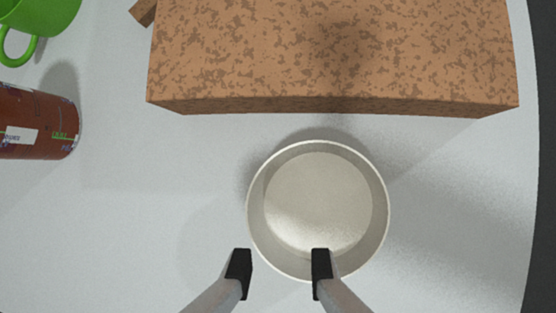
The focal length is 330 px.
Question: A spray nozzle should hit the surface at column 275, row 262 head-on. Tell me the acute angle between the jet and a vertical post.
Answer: Around 87°

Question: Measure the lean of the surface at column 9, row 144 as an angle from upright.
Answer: Around 0°

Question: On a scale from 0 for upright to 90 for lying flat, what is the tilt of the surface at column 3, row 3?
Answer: Around 2°

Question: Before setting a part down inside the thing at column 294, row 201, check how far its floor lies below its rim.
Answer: Around 3.9 centimeters

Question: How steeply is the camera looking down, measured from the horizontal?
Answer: Around 82°

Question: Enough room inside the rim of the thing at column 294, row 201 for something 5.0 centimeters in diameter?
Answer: Yes

